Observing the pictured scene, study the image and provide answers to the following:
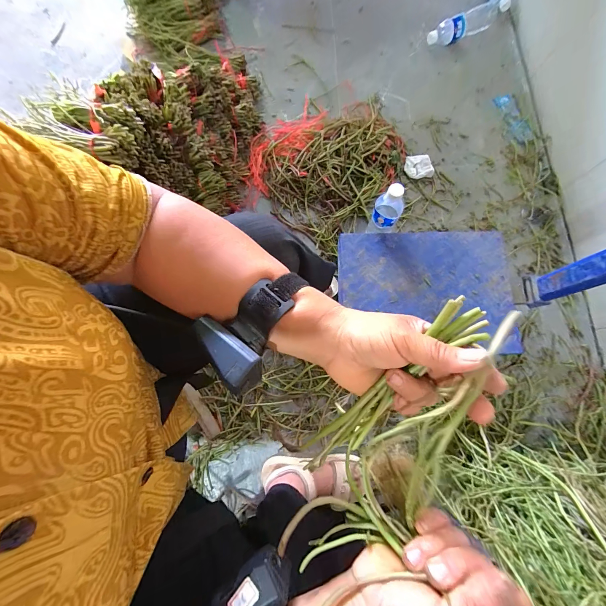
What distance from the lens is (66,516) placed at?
14.5 cm

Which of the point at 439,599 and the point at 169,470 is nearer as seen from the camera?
the point at 439,599

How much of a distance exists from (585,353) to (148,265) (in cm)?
101.6

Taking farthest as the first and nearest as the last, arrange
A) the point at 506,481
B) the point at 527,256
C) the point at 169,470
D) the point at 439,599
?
the point at 527,256 > the point at 506,481 > the point at 169,470 > the point at 439,599

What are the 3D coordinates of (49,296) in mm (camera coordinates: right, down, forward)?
(-149, -4, 166)

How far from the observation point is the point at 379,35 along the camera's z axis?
3.263ft

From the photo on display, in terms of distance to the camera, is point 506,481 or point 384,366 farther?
point 506,481

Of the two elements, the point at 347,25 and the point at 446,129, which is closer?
the point at 446,129

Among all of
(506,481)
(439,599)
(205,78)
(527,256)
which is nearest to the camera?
(439,599)

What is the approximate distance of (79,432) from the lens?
0.157 m

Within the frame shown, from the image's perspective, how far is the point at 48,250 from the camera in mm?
181

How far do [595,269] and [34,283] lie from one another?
2.608 feet

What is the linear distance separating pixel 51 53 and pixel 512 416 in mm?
1901

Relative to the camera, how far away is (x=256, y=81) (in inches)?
34.65

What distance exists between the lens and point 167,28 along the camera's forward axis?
0.940 metres

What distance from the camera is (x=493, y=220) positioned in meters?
0.834

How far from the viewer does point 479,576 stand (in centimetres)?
17.6

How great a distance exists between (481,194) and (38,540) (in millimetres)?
1067

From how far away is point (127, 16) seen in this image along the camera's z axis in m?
1.017

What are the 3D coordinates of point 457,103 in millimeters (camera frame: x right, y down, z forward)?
(564, -729, 1036)

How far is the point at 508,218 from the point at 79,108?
1.090 meters

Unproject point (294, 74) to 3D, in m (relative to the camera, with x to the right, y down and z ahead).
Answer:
(-0.029, -0.797, 0.988)

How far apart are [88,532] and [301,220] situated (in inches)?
30.74
